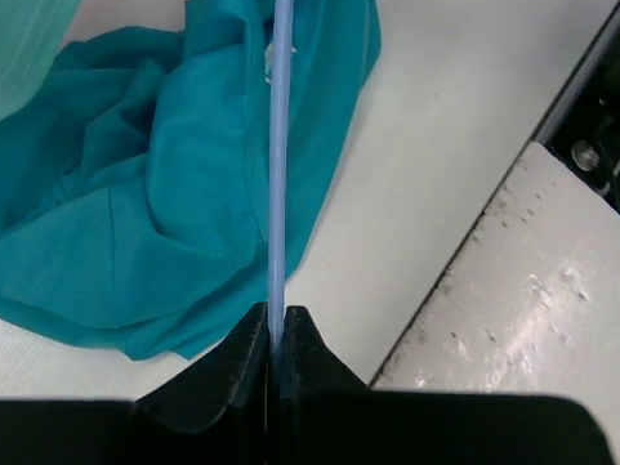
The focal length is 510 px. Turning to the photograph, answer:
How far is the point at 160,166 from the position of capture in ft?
0.961

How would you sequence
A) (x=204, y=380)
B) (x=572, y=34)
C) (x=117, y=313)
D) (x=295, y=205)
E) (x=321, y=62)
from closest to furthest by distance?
(x=204, y=380) → (x=117, y=313) → (x=321, y=62) → (x=295, y=205) → (x=572, y=34)

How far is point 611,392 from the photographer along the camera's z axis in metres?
0.441

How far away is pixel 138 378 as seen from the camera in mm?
344

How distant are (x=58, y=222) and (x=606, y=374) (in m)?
0.457

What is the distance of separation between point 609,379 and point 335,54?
36.5 centimetres

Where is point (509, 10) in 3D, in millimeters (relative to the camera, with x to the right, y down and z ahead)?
(190, -211, 494)

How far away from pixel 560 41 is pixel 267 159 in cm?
35.8

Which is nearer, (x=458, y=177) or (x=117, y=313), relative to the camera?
(x=117, y=313)

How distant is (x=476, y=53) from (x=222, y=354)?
17.77 inches

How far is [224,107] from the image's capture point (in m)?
0.302

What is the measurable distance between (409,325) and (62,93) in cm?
31.1

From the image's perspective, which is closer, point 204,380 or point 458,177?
point 204,380

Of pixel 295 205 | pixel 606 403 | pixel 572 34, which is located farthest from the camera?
pixel 572 34

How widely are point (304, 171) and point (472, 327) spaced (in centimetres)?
19.1

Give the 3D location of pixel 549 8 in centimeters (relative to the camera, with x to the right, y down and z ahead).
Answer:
(23.5, -21.9, 50.7)

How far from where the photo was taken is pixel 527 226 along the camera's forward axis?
452mm

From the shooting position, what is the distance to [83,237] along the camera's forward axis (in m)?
0.292

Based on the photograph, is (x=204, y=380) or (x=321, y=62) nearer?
(x=204, y=380)

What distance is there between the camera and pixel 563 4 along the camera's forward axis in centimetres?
51.3

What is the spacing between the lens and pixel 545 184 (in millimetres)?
466

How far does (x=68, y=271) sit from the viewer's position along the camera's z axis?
294 millimetres

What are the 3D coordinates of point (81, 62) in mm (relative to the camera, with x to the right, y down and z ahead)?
(-164, -122, 359)
